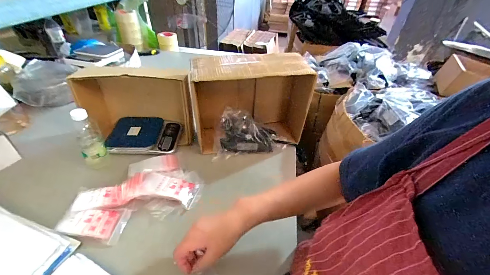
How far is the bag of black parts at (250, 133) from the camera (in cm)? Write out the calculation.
Endpoints: (215, 133), (276, 133)
Actual size ≈ 17.9 cm
Size in the image = 276 − 215 = 61 px
Focal length ≈ 220 px
Depth = focal length × actual size / size in the image = 220 × 17.9 / 61 = 64.6 cm
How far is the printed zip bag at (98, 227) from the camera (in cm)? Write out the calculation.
Endpoints: (54, 228), (125, 227)
Actual size ≈ 14.7 cm
Size in the image = √((125 − 54)² + (228 − 227)²) = 71 px
Depth = focal length × actual size / size in the image = 220 × 14.7 / 71 = 45.5 cm
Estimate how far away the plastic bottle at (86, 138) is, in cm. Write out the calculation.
Endpoints: (77, 108), (98, 168)
Actual size ≈ 16.0 cm
Size in the image = √((98 − 77)² + (168 − 108)²) = 64 px
Depth = focal length × actual size / size in the image = 220 × 16.0 / 64 = 55.0 cm
